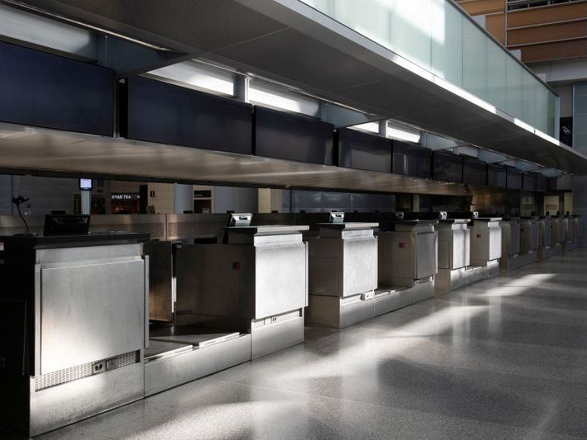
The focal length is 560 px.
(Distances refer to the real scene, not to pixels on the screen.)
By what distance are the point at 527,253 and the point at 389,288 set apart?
1042 centimetres

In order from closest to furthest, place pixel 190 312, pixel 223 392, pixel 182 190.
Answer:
1. pixel 223 392
2. pixel 190 312
3. pixel 182 190

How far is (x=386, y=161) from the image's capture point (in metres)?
10.6

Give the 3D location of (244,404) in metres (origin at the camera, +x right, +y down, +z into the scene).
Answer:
(-0.40, 1.51, 4.63)

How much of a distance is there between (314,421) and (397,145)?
764cm

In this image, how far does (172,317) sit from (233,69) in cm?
306

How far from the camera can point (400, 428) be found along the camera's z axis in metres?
4.11

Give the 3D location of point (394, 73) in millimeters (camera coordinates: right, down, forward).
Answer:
(1118, -1632, 6278)

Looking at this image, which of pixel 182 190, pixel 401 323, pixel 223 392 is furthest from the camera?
pixel 182 190

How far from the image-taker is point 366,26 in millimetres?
6548

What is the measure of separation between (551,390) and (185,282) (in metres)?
3.98

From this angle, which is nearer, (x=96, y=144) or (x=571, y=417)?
(x=571, y=417)

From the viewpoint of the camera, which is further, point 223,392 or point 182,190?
point 182,190

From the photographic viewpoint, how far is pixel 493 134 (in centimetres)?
1187

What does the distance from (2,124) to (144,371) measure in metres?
2.31

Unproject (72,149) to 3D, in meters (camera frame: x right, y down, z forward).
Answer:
(-2.26, -0.73, 5.74)

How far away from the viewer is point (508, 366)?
5903 mm

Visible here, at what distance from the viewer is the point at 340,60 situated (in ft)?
18.5

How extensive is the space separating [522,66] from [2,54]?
13356mm

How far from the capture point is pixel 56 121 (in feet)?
15.4

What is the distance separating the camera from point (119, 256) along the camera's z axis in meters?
4.62

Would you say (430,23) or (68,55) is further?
(430,23)

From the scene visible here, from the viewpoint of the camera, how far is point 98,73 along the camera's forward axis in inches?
198
